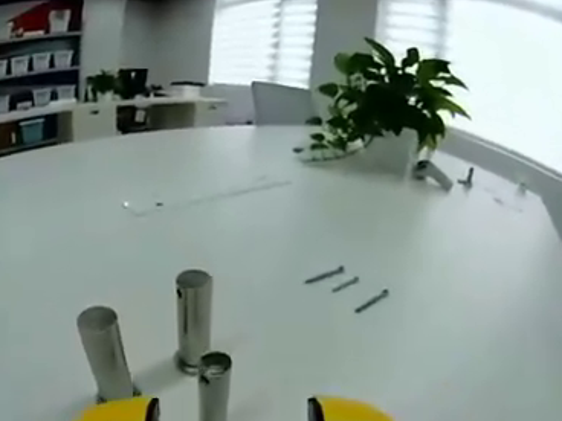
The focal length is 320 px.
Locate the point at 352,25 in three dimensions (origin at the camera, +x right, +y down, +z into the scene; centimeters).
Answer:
(68.5, -166.4, 252.0)

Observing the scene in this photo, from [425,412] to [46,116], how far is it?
5124 mm

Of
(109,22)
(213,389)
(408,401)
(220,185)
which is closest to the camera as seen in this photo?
(213,389)

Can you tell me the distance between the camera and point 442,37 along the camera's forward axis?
2.080 m

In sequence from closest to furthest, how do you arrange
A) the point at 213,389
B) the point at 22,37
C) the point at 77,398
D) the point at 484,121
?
the point at 213,389
the point at 77,398
the point at 484,121
the point at 22,37

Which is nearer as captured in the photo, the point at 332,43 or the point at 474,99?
the point at 474,99

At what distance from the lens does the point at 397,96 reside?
0.793m

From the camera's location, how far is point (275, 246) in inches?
13.59

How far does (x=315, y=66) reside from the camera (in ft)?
9.476

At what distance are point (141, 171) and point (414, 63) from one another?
746 millimetres

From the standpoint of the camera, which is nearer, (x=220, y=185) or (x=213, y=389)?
(x=213, y=389)

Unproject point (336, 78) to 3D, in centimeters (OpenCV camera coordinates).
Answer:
(53.2, -120.0, 275.3)

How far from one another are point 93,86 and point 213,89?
5.589ft

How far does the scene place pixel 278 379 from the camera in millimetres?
182

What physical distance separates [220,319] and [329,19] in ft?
10.269

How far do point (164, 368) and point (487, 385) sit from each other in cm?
24.5

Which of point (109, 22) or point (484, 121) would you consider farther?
point (109, 22)

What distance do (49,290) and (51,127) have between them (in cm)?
488.8

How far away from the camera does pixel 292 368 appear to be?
0.631 ft

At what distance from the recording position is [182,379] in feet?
0.549

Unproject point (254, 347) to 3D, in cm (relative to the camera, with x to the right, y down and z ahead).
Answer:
(-1.6, 9.2, 20.5)

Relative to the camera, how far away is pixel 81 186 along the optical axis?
44.1 cm

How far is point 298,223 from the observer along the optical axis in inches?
16.23
